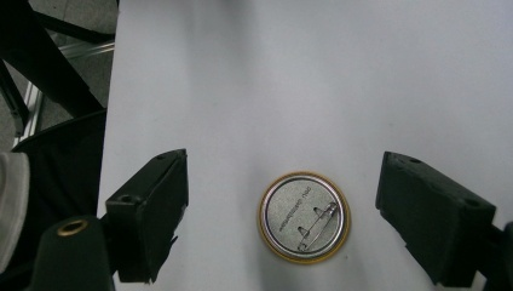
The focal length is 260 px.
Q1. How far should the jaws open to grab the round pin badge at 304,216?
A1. 4.4 centimetres

